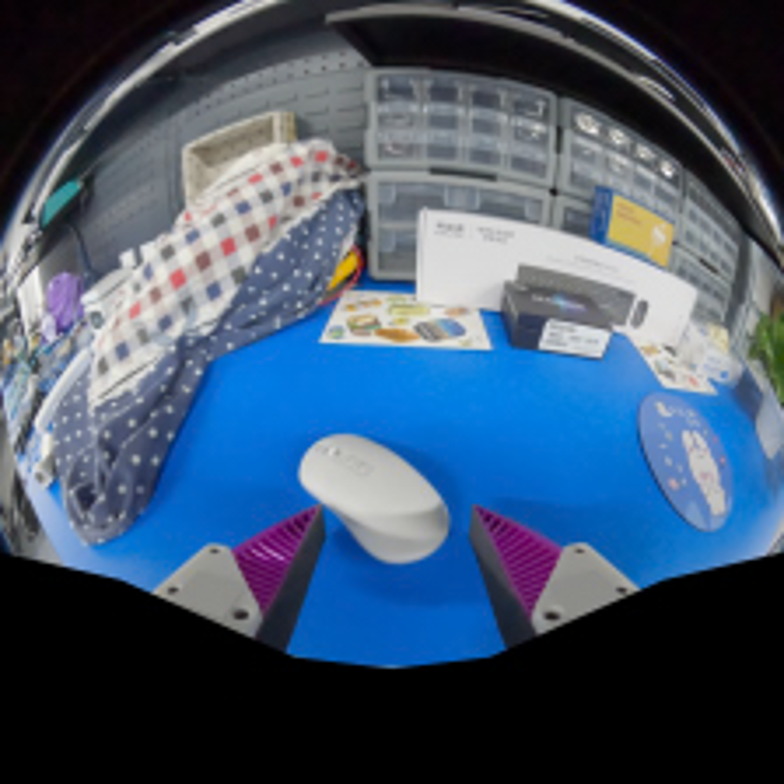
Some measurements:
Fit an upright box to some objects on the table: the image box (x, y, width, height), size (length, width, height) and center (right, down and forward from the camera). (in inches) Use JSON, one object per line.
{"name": "white handheld device", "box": [298, 434, 150, 130], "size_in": [4.5, 2.2, 1.2], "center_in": [-0.6, 2.8, 8.0]}

